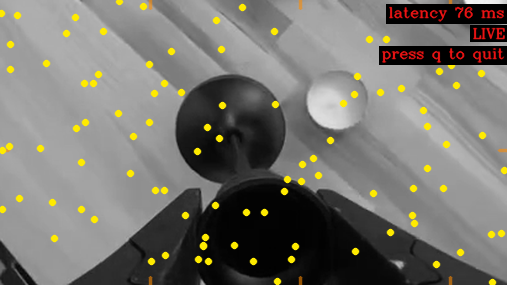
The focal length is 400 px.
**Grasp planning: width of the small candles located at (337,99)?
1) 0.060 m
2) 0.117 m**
1) 0.060 m

